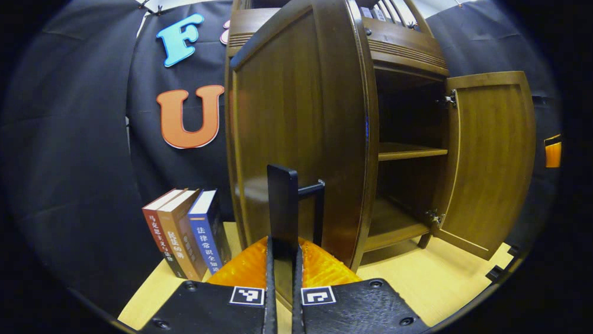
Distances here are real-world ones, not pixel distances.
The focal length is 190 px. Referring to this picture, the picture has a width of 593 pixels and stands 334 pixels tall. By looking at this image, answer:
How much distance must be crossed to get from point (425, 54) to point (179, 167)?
37.87 inches

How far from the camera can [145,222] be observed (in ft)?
2.036

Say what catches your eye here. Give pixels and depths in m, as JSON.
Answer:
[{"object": "dark bar handle", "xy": [286, 205], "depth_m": 0.116}]

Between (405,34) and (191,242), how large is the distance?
0.774 m

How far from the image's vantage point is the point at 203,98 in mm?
664

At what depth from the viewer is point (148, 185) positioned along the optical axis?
672 mm

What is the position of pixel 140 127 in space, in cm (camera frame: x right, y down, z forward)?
(-68.2, -18.4, 60.2)

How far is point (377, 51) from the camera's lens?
28.9cm

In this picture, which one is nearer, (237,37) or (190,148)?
(237,37)

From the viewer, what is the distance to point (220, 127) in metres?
0.707

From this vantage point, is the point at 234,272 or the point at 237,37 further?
the point at 237,37

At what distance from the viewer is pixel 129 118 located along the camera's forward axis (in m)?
0.574

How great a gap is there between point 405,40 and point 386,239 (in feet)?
1.882

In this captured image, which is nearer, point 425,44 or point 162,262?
point 425,44

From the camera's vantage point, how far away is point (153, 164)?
66.3cm

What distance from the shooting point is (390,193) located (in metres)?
0.685

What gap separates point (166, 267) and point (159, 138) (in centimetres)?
58.1

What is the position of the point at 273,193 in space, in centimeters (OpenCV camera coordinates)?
(-1.5, 2.0, 12.6)
